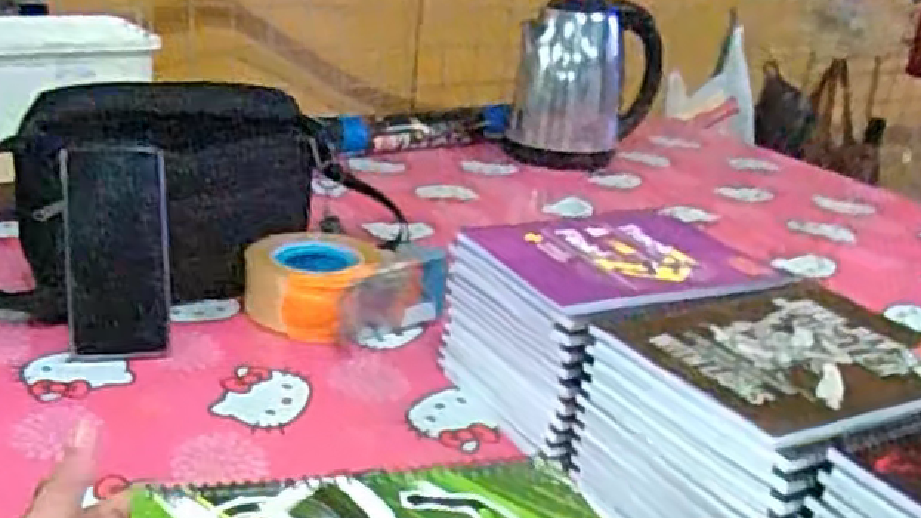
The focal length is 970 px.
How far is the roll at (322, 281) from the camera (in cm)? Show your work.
Edges: (245, 257), (383, 257)
Physical size ≈ 12.0 cm
Size in the image = 383 - 245 = 138 px
Depth = focal length * physical size / size in the image = 970 * 12.0 / 138 = 84.3 cm
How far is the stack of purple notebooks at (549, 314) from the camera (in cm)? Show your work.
Edges: (506, 435), (732, 246)
Physical size ≈ 22.3 cm
Size in the image = sqrt((732 - 506)^2 + (435 - 246)^2) = 295 px
Depth = focal length * physical size / size in the image = 970 * 22.3 / 295 = 73.3 cm
